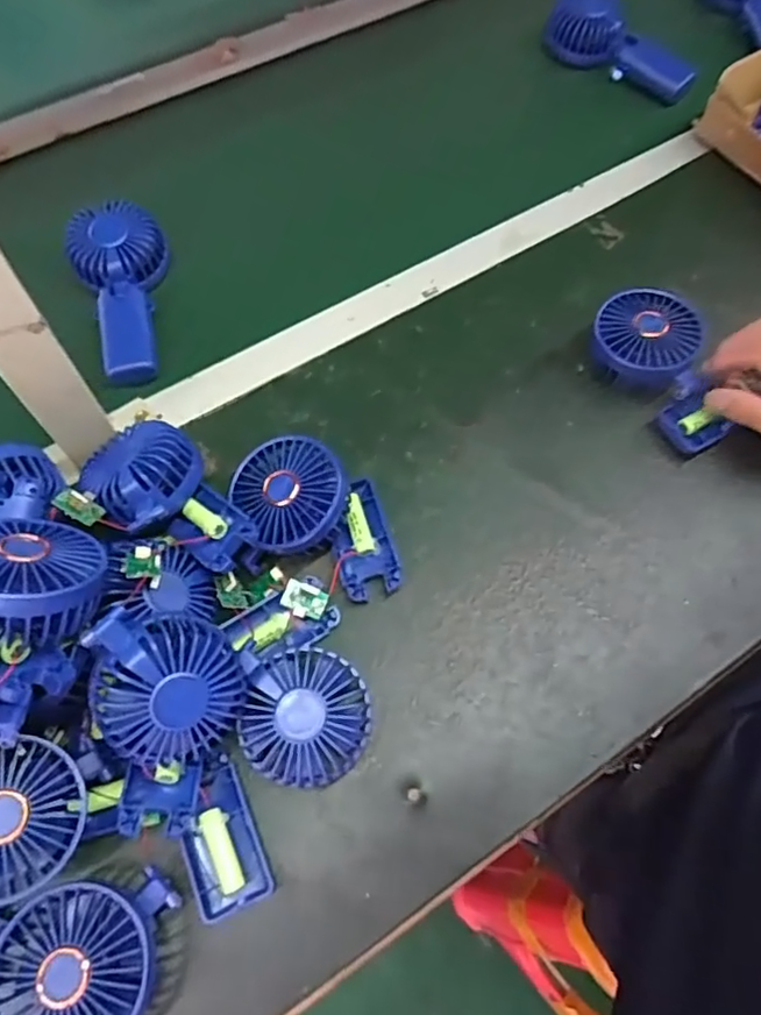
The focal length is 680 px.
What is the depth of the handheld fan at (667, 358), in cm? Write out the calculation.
Edges: (609, 297), (730, 430)
Real size ≈ 14.9 cm
Size in the image = √((730 - 609)² + (430 - 297)²) = 180 px
Depth = focal length × real size / size in the image = 680 × 14.9 / 180 = 56.3 cm
